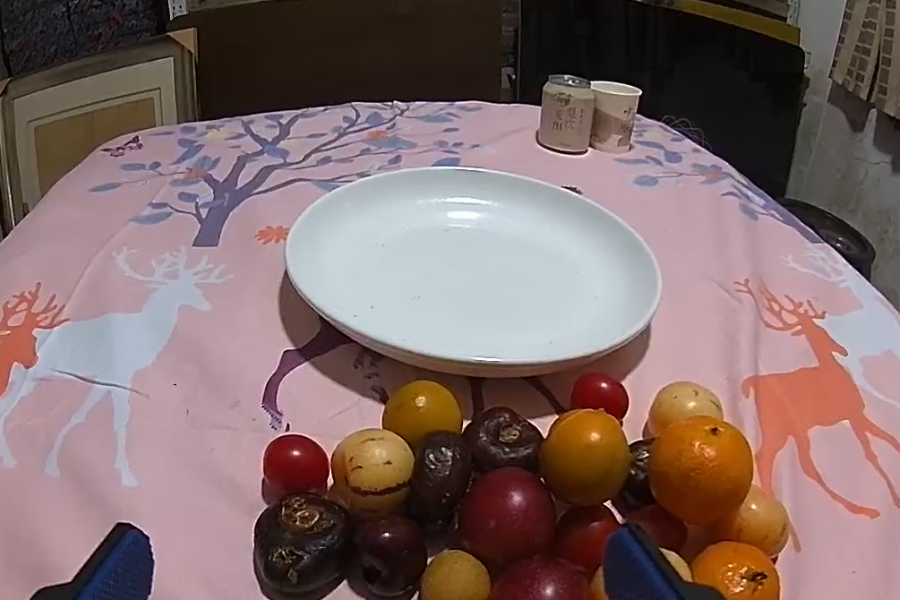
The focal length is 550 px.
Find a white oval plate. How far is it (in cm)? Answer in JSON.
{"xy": [451, 269], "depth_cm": 38.7}
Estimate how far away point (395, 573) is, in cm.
20.5
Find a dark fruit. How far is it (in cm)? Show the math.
Location: (302, 535)
Endpoints: (254, 548), (348, 548)
Apparent size = 348 - 254 = 94 px
Actual size: about 3.8 cm
Depth = focal length * actual size / apparent size = 550 * 3.8 / 94 = 22.2 cm
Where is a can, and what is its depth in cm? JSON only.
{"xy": [565, 115], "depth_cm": 57.6}
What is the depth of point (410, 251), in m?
0.407
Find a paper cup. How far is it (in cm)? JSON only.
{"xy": [615, 103], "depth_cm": 57.1}
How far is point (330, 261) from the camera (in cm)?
38.2
